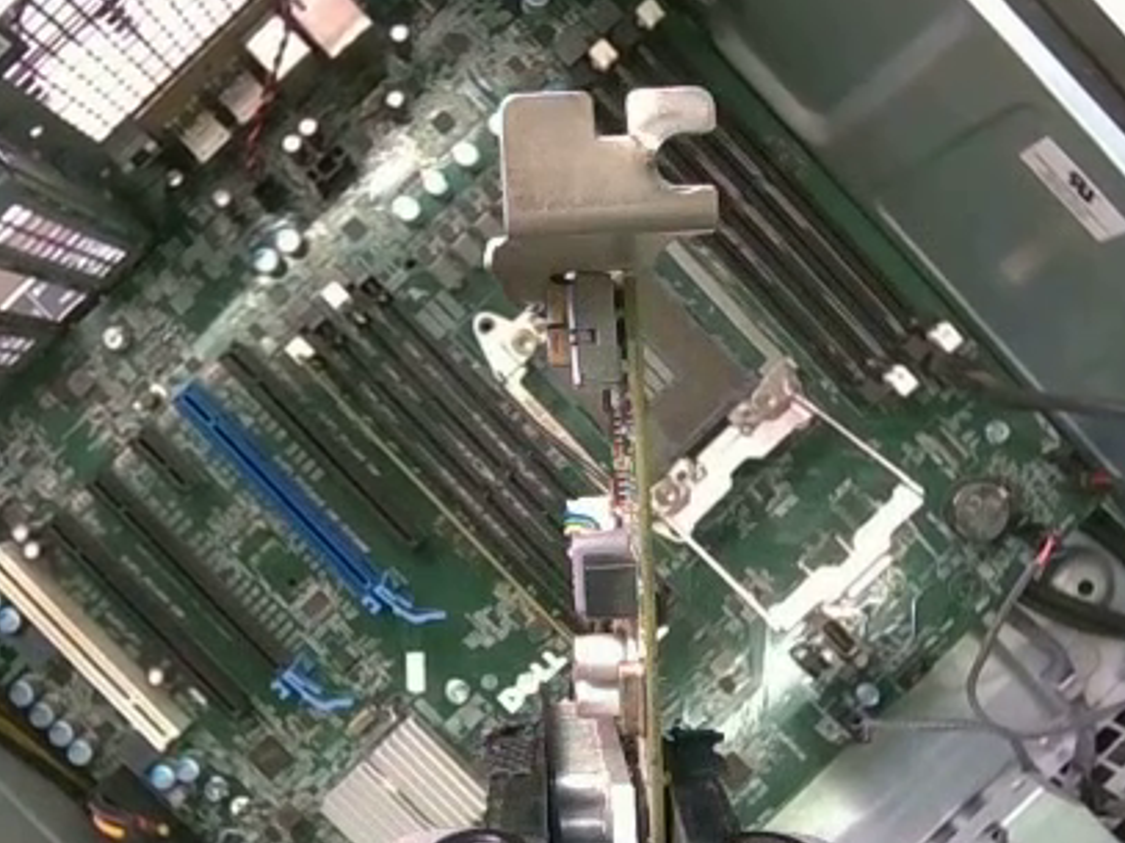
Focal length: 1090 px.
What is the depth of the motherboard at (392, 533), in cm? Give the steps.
Real size ≈ 30.5 cm
Endpoints: (133, 767), (809, 158)
Size in pixels = √((809 - 133)² + (767 - 158)²) = 910 px
Depth = focal length · real size / size in pixels = 1090 · 30.5 / 910 = 36.5 cm
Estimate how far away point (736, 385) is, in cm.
36.5
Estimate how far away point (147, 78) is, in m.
0.312
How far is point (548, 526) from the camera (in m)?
0.363
